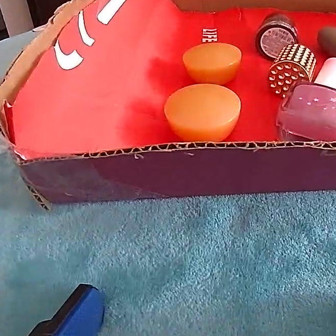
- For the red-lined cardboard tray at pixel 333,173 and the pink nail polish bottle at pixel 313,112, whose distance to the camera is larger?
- The farther one is the pink nail polish bottle.
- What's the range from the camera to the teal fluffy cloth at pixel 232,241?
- About 11.9 centimetres from the camera.
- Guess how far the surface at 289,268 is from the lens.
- Maybe 10.6 centimetres.
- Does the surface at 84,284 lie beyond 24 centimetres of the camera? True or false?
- False.
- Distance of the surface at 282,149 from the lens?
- I'd estimate 9.5 centimetres.
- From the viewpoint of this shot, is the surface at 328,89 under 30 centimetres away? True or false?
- True.
